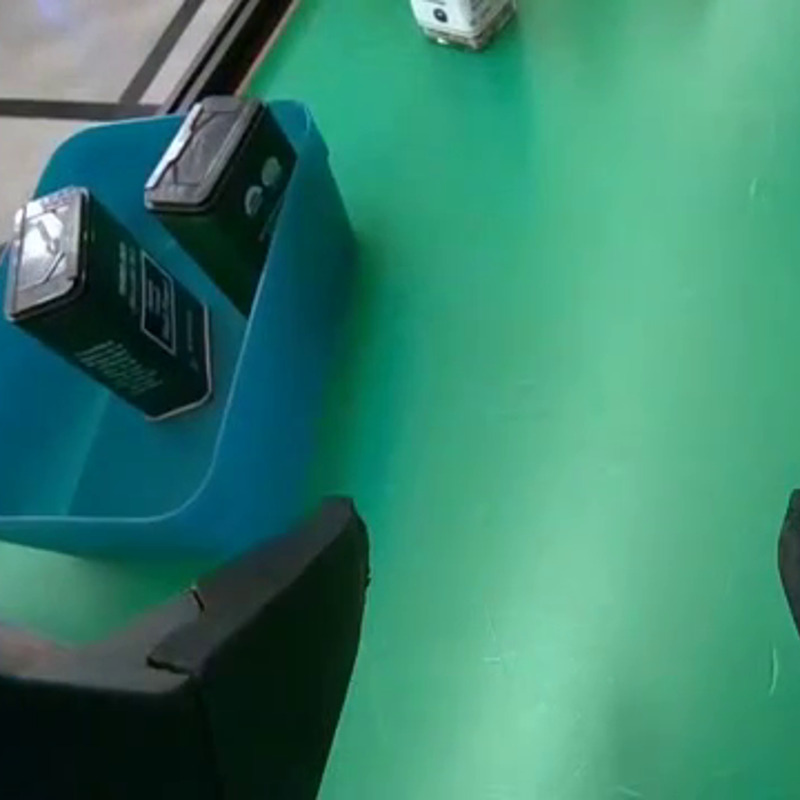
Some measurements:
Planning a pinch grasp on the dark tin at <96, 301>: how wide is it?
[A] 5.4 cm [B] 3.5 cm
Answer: A
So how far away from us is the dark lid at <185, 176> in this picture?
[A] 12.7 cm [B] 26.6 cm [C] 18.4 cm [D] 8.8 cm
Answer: B
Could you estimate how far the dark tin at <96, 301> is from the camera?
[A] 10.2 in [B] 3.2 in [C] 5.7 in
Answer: A
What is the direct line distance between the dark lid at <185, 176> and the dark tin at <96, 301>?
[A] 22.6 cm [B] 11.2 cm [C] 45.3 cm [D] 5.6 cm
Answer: D
